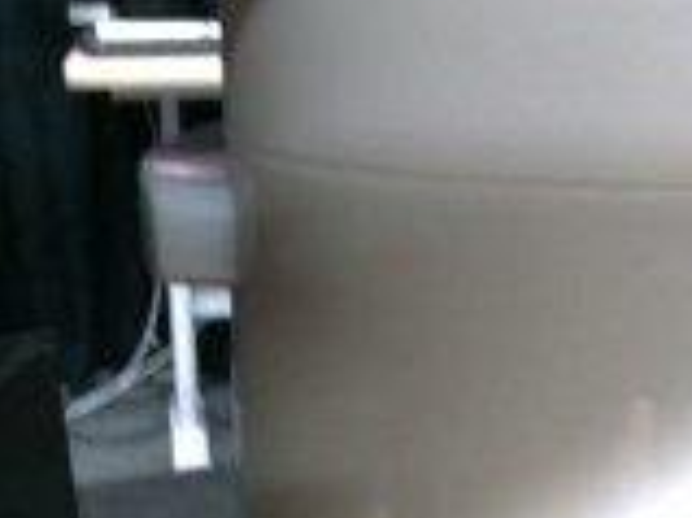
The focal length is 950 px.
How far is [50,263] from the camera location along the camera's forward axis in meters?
1.80

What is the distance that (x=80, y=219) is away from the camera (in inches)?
70.56

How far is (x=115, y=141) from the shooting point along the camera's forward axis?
70.05 inches

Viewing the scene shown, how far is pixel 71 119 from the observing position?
1750 mm

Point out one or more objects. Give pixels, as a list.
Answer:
- canister (576, 376)

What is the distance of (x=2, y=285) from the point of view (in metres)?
1.80
